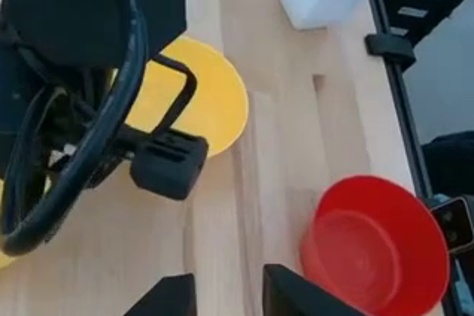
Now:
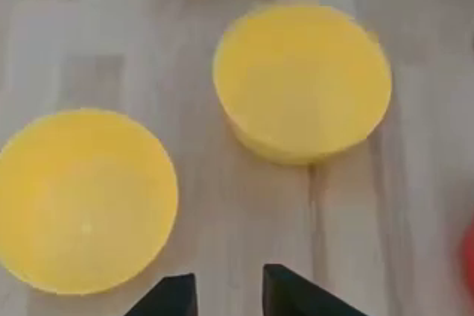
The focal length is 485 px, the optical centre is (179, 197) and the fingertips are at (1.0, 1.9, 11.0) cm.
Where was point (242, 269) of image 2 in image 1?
[122, 259]
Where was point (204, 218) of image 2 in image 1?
[89, 214]
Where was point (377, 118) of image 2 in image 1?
[238, 131]
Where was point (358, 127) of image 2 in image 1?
[222, 139]
